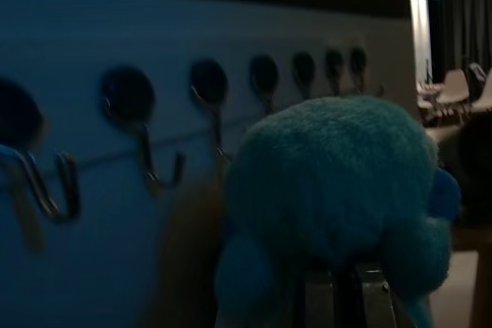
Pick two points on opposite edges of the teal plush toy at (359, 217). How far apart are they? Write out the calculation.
Actual size ≈ 6.4 cm
Edge pixels: (226, 198), (449, 231)
Apparent size = √((449 - 226)² + (231 - 198)²) = 225 px
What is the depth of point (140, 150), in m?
0.153
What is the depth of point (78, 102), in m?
0.131
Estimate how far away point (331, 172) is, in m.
0.104
